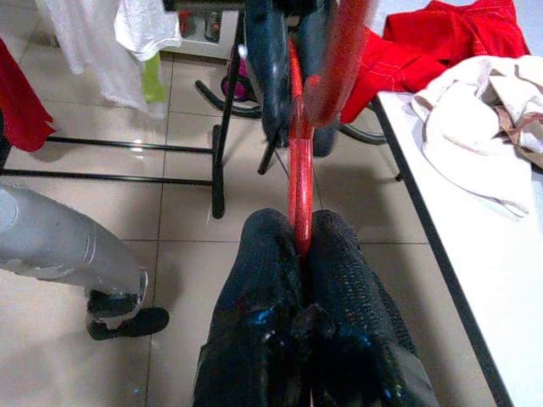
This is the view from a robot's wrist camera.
depth reading for the spot at pixel (478,28): 49 cm
distance from camera to the spot at pixel (425,172): 39 cm
the spot at pixel (428,231) depth from viewpoint: 35 cm
far object the spot at pixel (237,164) vs the spot at pixel (517,260): the spot at pixel (237,164)
the spot at pixel (508,92) distance to camera: 43 cm
measured distance the spot at pixel (425,172) to the spot at pixel (428,231): 7 cm
the spot at pixel (402,53) z distance from camera: 47 cm
